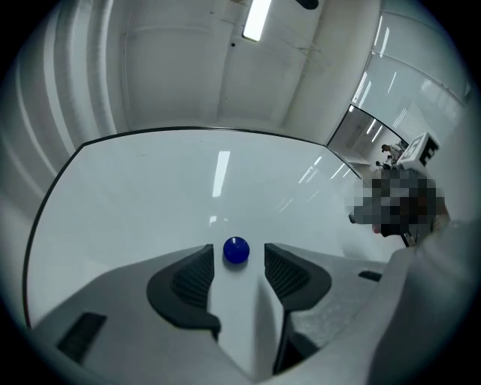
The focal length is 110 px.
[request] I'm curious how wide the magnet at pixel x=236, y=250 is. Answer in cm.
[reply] 3
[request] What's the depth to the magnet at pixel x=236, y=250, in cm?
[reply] 11
